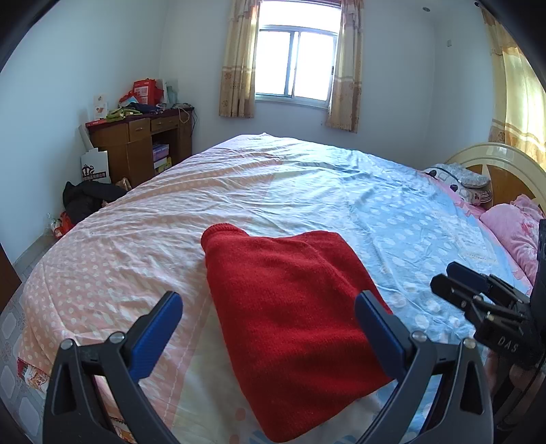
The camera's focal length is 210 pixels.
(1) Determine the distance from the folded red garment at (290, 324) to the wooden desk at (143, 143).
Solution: 1821mm.
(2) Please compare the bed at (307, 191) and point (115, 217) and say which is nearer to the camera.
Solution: Point (115, 217).
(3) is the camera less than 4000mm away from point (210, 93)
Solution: Yes.
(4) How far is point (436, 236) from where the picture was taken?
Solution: 429mm.
